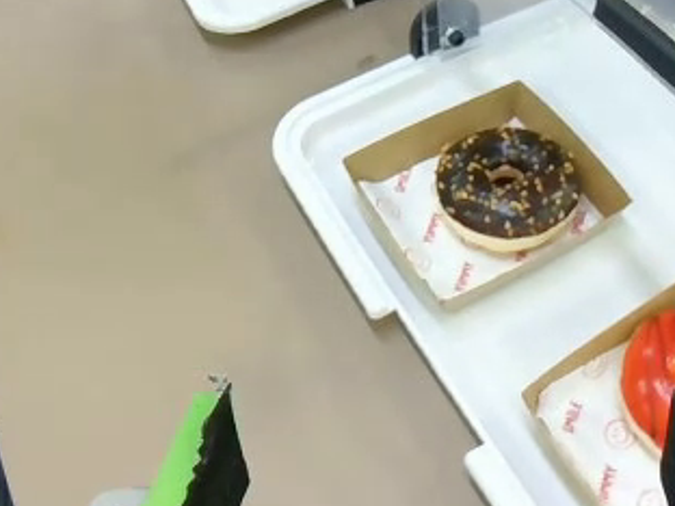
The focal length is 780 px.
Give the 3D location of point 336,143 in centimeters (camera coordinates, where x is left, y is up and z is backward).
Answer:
(0.1, 7.6, -54.6)

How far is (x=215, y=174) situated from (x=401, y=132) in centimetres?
14.2

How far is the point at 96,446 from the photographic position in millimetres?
461

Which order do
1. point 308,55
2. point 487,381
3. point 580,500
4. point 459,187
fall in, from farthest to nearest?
point 308,55, point 459,187, point 487,381, point 580,500

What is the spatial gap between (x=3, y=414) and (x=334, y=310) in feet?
0.76

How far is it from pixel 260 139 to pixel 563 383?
0.931 feet

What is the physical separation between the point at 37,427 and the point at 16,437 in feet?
0.06

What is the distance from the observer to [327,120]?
545mm

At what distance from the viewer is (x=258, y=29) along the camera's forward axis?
64.4 cm

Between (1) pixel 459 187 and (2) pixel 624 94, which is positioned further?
(2) pixel 624 94

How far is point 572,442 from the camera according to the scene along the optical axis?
1.350 feet

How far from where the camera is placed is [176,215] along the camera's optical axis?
548 millimetres

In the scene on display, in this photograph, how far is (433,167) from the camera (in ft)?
1.74

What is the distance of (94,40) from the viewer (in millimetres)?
672

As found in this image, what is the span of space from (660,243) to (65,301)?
0.40 metres

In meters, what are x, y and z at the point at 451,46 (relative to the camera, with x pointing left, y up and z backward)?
(-0.081, 0.149, -0.548)

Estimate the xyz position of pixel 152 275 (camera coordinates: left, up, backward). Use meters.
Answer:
(0.126, -0.016, -0.523)

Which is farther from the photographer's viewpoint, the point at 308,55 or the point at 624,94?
the point at 308,55

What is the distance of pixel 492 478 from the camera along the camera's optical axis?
393mm

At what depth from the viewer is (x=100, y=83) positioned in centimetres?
63.6

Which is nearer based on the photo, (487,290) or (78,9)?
(487,290)

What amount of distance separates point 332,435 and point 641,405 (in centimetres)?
17.4

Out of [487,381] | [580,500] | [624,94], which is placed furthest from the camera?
[624,94]
